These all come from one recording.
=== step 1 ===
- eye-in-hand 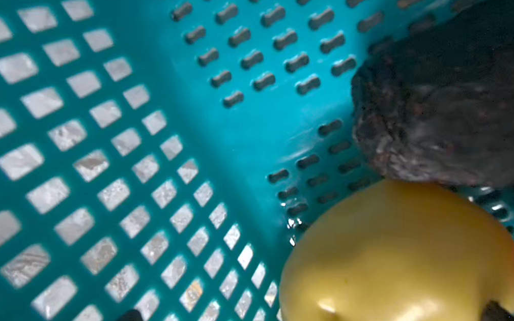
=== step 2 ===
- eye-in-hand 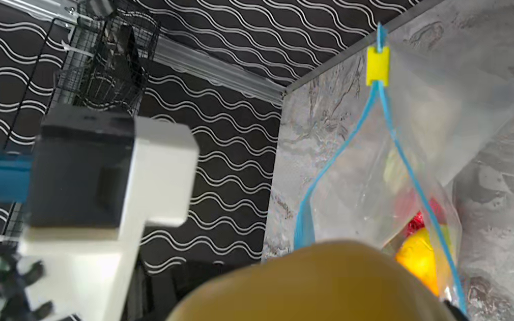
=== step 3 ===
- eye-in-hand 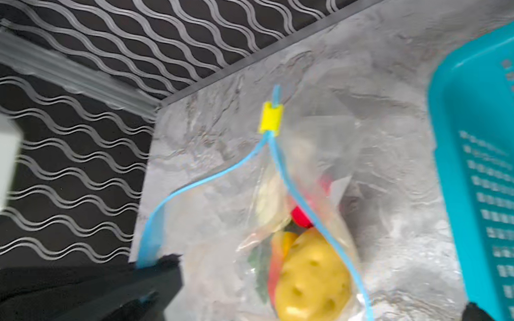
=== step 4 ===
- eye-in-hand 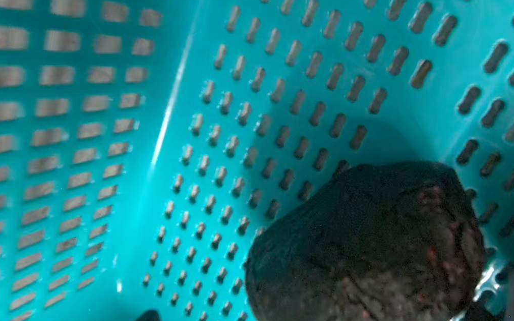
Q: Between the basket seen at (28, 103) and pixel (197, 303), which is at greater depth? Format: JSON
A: {"result": "pixel (197, 303)"}
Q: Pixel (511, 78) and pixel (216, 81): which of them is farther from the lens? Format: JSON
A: {"result": "pixel (216, 81)"}
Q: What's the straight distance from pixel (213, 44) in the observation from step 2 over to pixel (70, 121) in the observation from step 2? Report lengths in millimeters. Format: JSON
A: {"result_mm": 622}
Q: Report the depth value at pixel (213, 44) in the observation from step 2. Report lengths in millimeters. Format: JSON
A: {"result_mm": 698}
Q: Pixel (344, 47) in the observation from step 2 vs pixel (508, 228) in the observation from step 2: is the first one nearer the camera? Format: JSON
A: {"result": false}
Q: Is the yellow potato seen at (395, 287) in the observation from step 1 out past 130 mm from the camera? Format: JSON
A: {"result": false}
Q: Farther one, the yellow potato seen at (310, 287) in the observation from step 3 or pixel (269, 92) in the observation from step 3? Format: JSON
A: {"result": "pixel (269, 92) in the observation from step 3"}
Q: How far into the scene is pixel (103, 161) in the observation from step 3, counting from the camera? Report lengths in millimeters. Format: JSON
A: {"result_mm": 746}
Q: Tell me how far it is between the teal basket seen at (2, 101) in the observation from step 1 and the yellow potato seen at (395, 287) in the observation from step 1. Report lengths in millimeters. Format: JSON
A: {"result_mm": 128}
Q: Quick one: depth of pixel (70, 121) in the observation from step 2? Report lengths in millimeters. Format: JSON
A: {"result_mm": 112}
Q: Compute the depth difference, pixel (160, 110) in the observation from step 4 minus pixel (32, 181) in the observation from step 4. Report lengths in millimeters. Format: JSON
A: {"result_mm": 24}
